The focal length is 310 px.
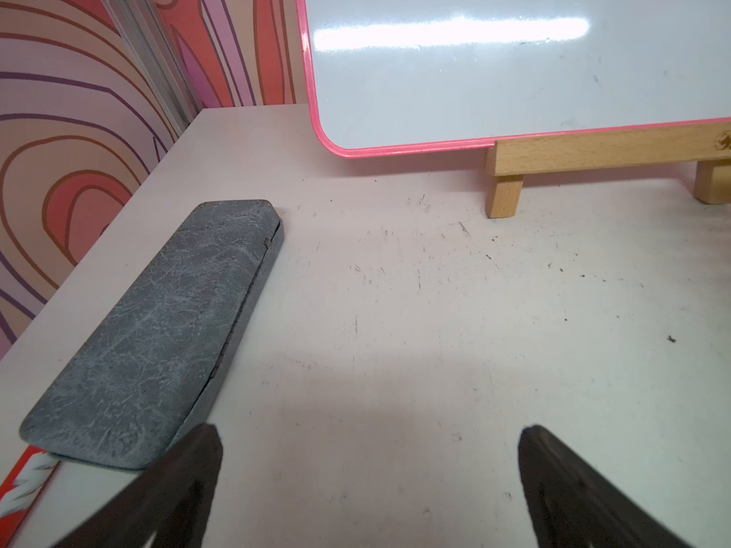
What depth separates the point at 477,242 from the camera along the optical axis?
0.730 ft

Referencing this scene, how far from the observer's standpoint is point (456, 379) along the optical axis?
16.7 cm

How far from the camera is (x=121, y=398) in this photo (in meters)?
0.146

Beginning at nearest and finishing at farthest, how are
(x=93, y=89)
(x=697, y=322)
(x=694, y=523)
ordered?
(x=694, y=523) < (x=697, y=322) < (x=93, y=89)

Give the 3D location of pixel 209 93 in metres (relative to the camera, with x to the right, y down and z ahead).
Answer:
(-0.212, -0.230, 0.418)

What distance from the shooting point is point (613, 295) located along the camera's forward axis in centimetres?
18.6

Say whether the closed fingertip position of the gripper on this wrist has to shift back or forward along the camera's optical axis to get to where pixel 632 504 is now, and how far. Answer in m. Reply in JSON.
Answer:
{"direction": "back", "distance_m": 0.032}

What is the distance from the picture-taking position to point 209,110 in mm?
393

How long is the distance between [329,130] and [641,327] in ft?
0.730

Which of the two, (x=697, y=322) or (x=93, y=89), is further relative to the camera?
(x=93, y=89)

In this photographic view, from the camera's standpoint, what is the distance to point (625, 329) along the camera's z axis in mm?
174

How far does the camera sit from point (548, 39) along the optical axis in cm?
18.4

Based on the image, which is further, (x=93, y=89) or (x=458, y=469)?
(x=93, y=89)

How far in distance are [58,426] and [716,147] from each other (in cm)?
37.8

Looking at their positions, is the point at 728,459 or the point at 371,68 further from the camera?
the point at 371,68

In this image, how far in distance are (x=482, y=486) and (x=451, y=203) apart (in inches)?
7.17

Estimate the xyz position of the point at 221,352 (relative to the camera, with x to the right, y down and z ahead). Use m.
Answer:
(-0.079, 0.040, 0.171)

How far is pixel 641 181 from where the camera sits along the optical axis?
0.794ft

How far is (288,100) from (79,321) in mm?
337

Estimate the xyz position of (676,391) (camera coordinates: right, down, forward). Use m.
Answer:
(0.158, 0.056, 0.152)

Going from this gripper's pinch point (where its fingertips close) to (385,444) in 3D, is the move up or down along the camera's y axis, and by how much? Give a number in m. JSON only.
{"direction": "down", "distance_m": 0.030}

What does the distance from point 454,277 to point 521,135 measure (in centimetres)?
9.9

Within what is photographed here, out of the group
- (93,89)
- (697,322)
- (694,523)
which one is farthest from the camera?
(93,89)

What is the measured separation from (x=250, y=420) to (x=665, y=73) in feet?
1.031

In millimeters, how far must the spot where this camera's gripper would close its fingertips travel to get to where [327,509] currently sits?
70

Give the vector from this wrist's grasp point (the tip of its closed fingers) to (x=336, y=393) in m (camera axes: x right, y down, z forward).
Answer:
(-0.018, 0.012, 0.074)

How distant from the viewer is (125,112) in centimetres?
35.0
